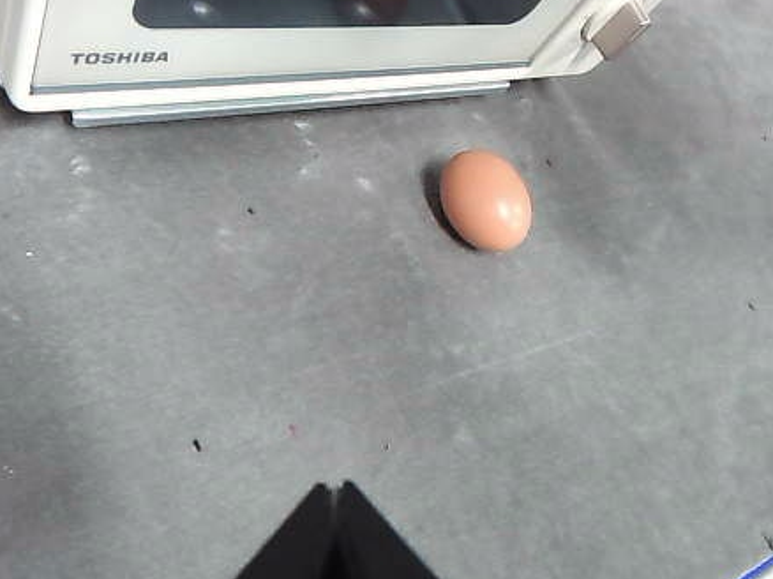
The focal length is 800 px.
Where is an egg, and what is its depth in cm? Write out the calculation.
Location: (486, 200)
Endpoints: (486, 150), (486, 249)
Size in the image = 249 - 150 = 99 px
Actual size ≈ 5.4 cm
Depth = focal length · actual size / size in the image = 800 · 5.4 / 99 = 43.6 cm
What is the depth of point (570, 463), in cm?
40.5
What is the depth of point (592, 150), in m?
0.54
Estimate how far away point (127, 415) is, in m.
0.32
